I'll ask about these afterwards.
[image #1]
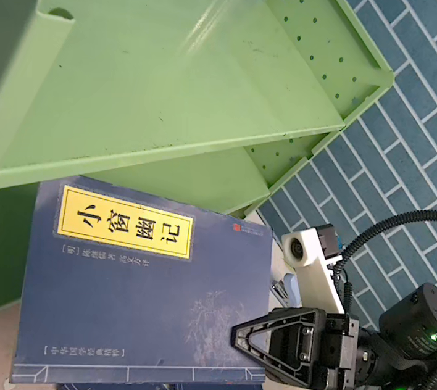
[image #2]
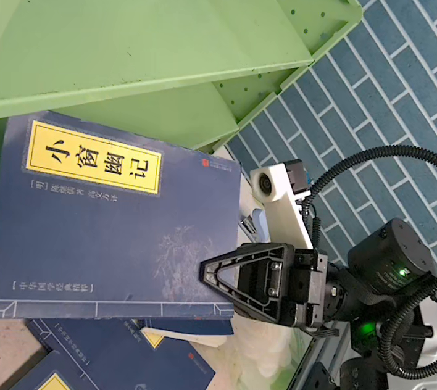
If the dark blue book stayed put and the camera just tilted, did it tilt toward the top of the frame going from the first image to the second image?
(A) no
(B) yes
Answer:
(A) no
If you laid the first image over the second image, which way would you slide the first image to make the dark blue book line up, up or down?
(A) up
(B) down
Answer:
(A) up
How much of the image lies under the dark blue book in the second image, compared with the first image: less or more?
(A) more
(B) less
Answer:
(A) more
